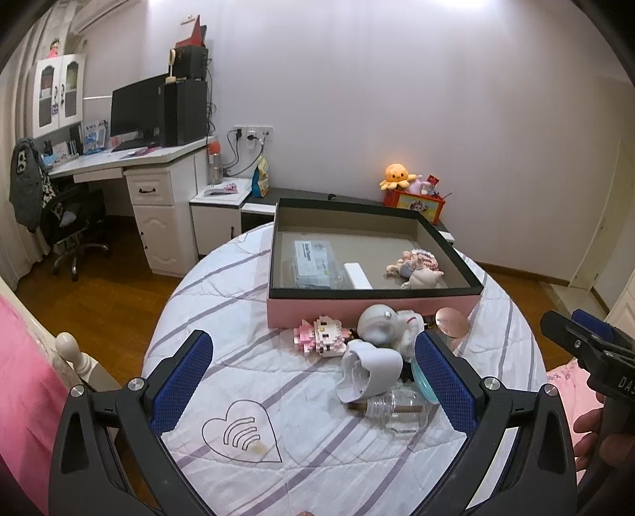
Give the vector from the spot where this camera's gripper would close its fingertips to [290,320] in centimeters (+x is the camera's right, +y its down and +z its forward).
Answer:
(-2.2, 2.8, 12.5)

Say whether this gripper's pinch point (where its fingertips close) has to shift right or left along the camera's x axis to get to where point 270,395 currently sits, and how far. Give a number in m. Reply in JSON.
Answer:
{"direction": "left", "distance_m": 0.037}

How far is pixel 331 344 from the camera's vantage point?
0.23 metres

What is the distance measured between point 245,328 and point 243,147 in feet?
4.44

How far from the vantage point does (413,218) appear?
1.477 feet

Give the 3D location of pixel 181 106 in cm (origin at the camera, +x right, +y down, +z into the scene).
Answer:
(-65.0, -77.6, 92.3)

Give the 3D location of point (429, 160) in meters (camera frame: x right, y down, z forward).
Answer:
(0.732, -0.624, 1.298)

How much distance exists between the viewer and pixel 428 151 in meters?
1.27

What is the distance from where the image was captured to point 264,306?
0.28 metres

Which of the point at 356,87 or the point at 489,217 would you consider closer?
the point at 356,87

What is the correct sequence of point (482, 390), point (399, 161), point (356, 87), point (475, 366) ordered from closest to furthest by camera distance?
point (482, 390) → point (475, 366) → point (356, 87) → point (399, 161)

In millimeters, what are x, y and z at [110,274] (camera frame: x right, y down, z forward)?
(-1312, 85, 1198)

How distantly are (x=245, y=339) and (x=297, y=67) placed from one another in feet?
4.64

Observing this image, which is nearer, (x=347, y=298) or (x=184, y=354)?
(x=184, y=354)

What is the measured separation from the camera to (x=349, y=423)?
17.7cm

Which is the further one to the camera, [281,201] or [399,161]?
[399,161]

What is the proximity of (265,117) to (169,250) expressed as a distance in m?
0.93

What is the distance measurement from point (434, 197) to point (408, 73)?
2.496 ft

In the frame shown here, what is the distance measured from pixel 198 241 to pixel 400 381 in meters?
1.33

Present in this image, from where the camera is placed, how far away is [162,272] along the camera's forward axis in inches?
50.21

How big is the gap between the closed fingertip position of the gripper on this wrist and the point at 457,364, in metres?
0.08

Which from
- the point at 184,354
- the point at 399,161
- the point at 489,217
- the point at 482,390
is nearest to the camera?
the point at 482,390

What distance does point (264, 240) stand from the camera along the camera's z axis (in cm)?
40.0

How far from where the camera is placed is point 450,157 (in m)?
1.27

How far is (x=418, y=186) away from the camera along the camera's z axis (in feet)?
4.02

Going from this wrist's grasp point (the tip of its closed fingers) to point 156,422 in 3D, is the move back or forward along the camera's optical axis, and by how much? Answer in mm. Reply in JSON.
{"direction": "back", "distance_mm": 78}

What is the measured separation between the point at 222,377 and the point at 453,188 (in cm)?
166.8
